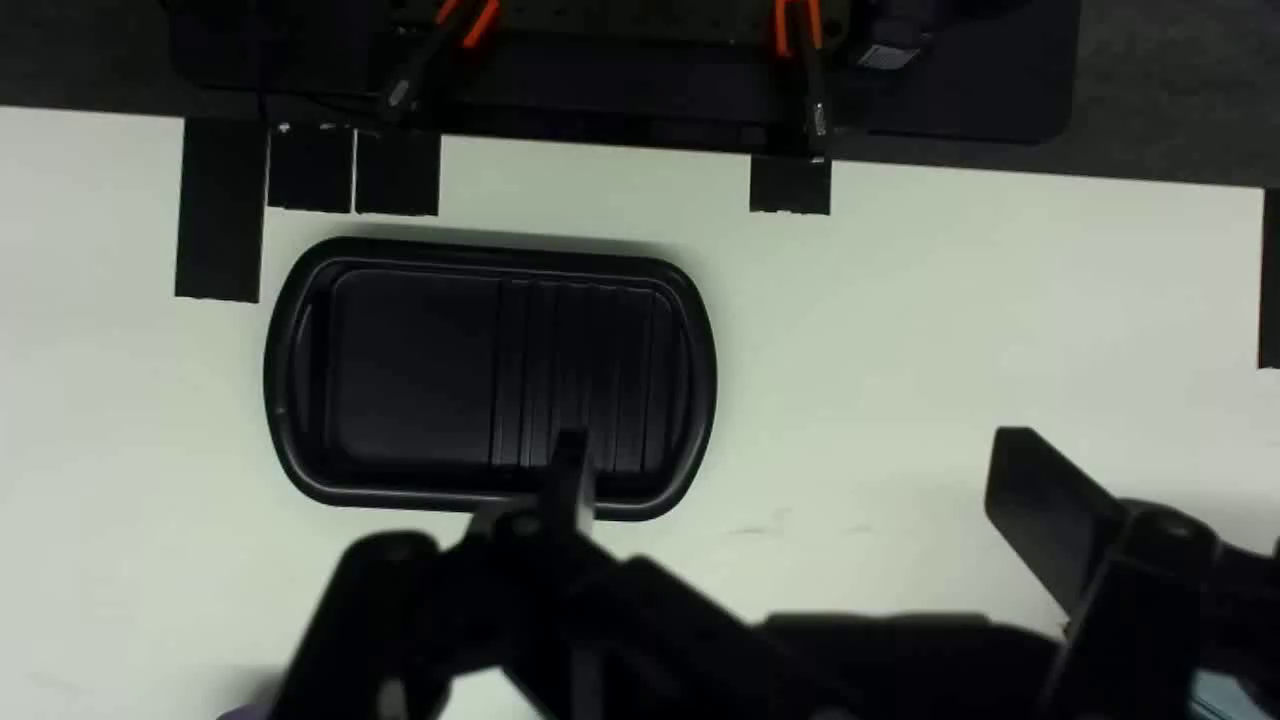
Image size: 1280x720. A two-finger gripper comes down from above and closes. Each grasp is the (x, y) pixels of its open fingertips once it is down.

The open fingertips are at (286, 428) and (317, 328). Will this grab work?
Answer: No

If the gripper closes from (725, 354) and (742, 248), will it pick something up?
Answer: No

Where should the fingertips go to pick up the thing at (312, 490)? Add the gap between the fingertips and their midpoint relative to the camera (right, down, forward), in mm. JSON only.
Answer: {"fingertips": [[496, 463], [496, 512]], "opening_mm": 31, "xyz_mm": [-90, 76, 448]}

